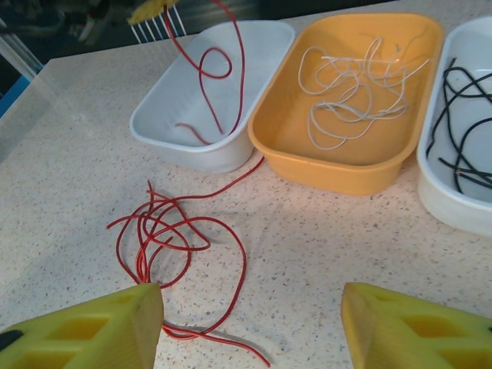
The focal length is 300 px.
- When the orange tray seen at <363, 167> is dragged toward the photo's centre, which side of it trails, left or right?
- Right.
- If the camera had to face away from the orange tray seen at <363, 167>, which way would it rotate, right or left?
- Left.
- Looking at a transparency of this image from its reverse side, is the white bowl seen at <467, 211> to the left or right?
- Left.
